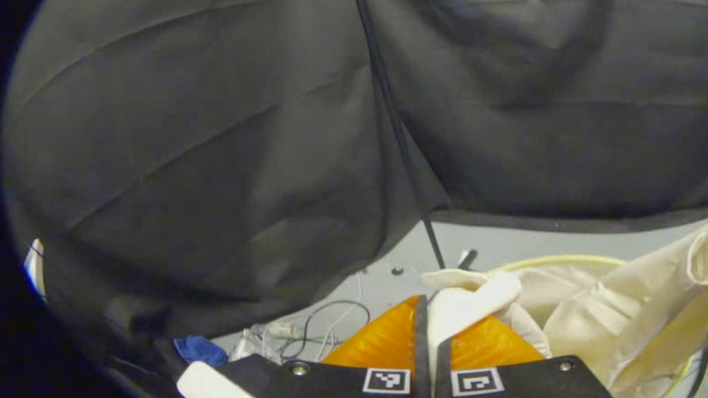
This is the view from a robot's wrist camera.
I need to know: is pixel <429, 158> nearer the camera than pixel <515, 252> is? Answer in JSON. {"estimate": false}
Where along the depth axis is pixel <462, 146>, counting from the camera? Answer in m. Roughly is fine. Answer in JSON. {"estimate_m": 0.91}
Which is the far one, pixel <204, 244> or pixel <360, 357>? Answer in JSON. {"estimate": "pixel <204, 244>"}
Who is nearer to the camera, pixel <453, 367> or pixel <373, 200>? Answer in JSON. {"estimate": "pixel <453, 367>"}
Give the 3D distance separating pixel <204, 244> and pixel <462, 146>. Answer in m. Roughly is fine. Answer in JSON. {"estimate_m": 0.89}
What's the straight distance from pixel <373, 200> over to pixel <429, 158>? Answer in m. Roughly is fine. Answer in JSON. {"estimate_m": 0.27}
